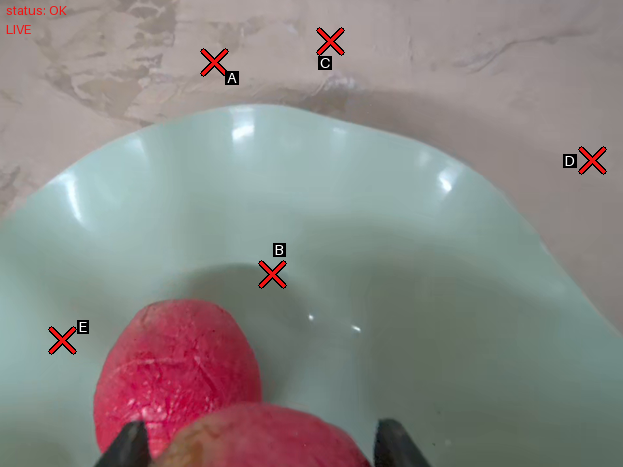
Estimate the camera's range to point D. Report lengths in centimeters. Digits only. 20.8
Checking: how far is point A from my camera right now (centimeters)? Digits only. 24.9
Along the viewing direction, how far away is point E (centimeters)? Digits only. 17.0
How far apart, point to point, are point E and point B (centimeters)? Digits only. 8.9
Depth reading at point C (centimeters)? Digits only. 24.5
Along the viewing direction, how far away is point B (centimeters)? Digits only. 18.9
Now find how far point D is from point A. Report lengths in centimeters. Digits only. 19.5
